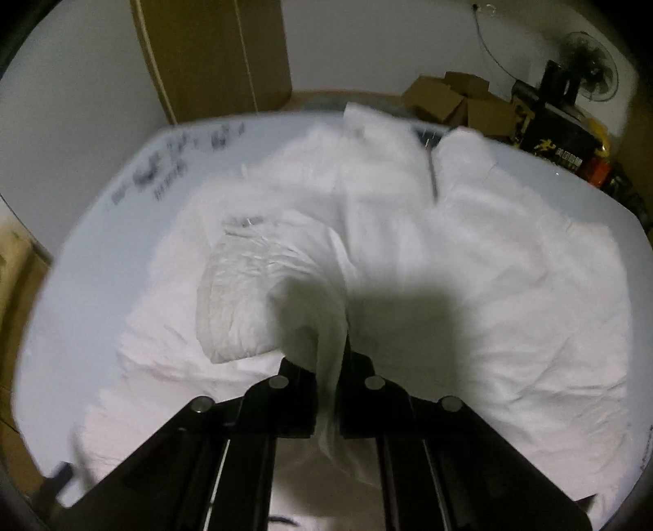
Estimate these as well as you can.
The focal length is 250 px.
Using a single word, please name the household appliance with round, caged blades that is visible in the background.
Fan
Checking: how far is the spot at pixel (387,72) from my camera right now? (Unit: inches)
44.2 inches.
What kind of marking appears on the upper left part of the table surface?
Dark handwritten-looking characters
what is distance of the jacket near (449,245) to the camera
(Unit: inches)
7.9 inches.
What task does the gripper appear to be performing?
The gripper appears to be folding or handling a white garment on a table.
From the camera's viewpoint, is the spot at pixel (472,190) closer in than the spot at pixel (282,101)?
Yes.
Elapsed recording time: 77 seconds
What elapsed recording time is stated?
The stated elapsed recording time is 77 seconds.
